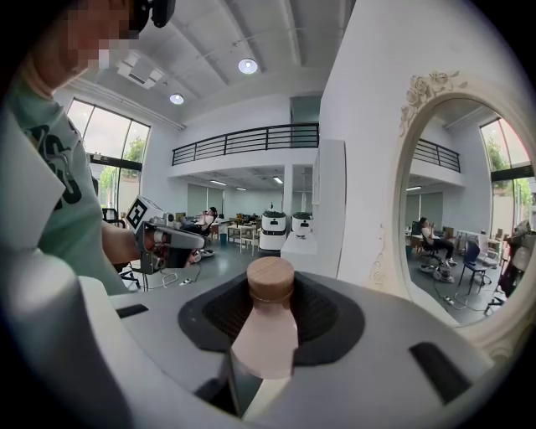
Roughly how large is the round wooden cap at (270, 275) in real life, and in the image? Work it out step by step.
Physical size: about 3.6 cm
Edge pixels: (270, 256), (270, 302)
Size in pixels = 302 - 256 = 46 px
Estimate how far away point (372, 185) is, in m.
0.613
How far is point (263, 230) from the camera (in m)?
2.902
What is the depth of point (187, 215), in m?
6.200
